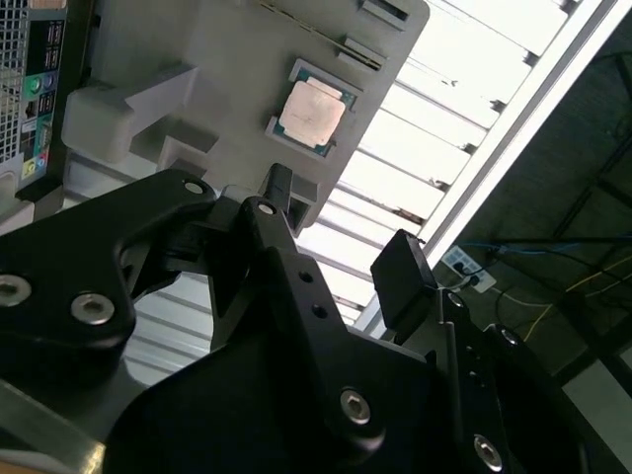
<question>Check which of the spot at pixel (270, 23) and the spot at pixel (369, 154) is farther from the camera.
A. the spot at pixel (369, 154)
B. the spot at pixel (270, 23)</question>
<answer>A</answer>
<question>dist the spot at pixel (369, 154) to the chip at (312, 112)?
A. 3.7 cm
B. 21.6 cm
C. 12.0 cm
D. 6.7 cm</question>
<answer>D</answer>
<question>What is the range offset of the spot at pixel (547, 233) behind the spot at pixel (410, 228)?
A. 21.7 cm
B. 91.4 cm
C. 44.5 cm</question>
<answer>B</answer>
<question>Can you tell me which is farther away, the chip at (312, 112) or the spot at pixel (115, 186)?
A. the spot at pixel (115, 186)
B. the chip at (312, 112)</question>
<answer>A</answer>
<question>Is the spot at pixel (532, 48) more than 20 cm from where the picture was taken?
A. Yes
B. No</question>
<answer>A</answer>
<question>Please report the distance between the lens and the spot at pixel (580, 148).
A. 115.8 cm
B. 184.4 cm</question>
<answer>A</answer>
